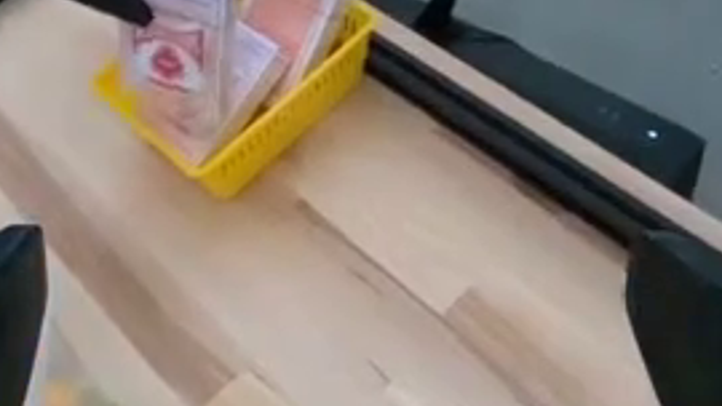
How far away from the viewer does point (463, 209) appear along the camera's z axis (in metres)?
0.519

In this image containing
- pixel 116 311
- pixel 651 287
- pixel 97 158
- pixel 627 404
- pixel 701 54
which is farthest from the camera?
pixel 701 54

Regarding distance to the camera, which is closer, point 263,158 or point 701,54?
point 263,158

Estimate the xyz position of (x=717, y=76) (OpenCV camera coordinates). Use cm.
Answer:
(61.8, -22.7, 158.4)

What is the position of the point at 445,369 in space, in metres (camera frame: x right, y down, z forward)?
(0.042, 0.086, 0.472)

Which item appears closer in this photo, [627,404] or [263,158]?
[627,404]

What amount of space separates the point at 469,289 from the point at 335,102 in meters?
0.150

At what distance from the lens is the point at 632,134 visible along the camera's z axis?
94.7cm

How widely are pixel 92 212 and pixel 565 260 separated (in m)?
0.288

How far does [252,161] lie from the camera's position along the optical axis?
0.525 metres

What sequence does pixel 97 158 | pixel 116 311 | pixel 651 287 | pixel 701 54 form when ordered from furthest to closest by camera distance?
pixel 701 54
pixel 97 158
pixel 116 311
pixel 651 287

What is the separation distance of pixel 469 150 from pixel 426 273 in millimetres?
86

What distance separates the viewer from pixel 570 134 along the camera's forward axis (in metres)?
0.527

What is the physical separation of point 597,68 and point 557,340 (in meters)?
1.236

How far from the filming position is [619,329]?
1.552ft

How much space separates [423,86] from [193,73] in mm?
148

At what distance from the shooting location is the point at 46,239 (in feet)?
1.771

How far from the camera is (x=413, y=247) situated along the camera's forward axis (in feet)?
1.673

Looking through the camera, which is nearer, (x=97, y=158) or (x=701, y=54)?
(x=97, y=158)

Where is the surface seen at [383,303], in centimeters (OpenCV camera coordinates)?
(1.1, 5.4, 49.5)

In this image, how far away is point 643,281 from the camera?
110 mm

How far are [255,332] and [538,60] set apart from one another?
625 millimetres

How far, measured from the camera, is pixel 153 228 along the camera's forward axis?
535 millimetres
